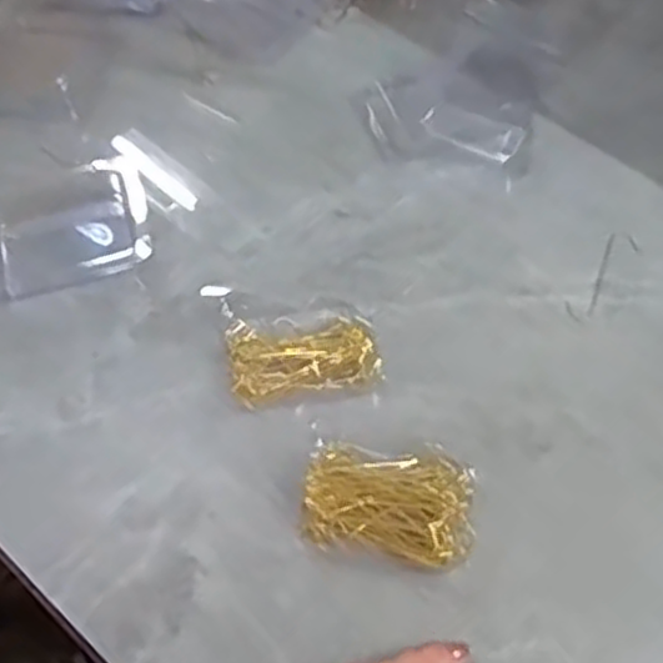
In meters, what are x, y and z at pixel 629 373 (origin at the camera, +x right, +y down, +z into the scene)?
(0.146, 0.021, 0.432)

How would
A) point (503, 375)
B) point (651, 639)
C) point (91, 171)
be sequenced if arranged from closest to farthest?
1. point (651, 639)
2. point (503, 375)
3. point (91, 171)

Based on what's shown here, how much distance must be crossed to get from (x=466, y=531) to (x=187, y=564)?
12.3cm

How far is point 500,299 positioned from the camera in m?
0.46

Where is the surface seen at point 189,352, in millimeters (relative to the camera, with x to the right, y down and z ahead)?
(-72, 11, 437)

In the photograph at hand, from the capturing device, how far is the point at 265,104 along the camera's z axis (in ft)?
1.75

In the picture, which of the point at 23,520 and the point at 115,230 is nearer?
the point at 23,520

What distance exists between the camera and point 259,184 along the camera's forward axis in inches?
19.64

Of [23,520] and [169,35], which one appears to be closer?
[23,520]

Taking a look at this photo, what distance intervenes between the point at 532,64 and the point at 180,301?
26.2cm

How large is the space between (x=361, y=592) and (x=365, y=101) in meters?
0.29

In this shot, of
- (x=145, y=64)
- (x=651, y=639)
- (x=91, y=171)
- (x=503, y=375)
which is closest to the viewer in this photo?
(x=651, y=639)

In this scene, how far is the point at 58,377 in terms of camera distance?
43.4 centimetres

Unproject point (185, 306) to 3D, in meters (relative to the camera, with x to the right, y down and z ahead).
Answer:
(-0.076, -0.013, 0.450)

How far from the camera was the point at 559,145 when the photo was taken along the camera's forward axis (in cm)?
50.6

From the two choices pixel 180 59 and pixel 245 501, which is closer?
pixel 245 501

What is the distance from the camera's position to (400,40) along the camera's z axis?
1.796 feet

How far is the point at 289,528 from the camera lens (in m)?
0.39

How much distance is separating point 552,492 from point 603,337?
0.09 metres

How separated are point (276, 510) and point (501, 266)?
17.9 cm

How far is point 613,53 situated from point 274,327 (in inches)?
11.21

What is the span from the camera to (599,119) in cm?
51.8

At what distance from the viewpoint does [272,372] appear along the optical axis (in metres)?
0.42
